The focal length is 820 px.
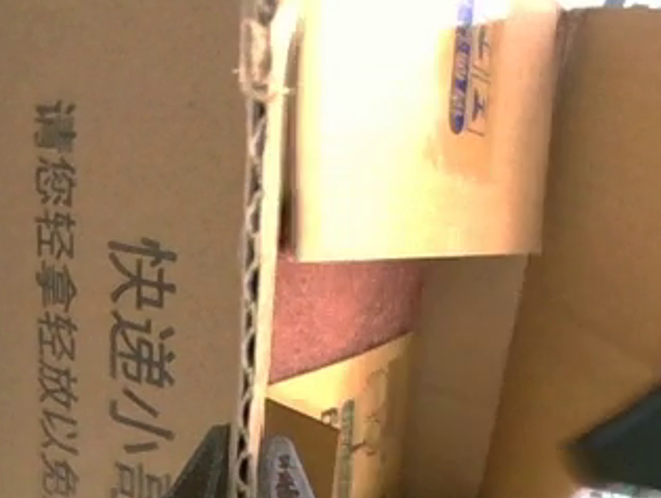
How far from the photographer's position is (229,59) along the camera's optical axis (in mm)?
140

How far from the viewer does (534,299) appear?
0.27 meters

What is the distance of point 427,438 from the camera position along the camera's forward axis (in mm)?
292

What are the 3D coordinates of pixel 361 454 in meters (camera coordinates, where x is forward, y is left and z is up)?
(0.273, -0.011, -0.069)

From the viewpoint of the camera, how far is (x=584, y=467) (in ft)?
0.73

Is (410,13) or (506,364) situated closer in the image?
(410,13)

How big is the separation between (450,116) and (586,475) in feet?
0.36

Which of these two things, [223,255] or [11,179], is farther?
[11,179]

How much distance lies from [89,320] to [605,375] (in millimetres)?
158

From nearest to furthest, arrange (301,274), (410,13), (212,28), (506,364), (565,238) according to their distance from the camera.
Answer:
(212,28) < (410,13) < (301,274) < (565,238) < (506,364)

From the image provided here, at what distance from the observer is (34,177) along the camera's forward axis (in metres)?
0.17

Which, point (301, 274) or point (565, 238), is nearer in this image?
point (301, 274)

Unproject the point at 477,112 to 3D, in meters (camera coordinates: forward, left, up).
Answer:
(0.193, -0.033, 0.030)

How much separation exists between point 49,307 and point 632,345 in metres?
0.17

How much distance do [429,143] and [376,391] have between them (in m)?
0.12

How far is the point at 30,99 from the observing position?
0.17 metres

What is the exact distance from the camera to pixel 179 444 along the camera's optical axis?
159 mm

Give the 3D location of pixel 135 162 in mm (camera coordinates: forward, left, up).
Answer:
(157, 37, 16)

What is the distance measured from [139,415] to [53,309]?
32 millimetres

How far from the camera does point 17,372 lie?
18.9 cm

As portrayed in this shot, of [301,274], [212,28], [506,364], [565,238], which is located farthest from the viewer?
[506,364]

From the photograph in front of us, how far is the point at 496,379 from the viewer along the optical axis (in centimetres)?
27.8

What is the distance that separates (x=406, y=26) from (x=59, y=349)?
9.9cm
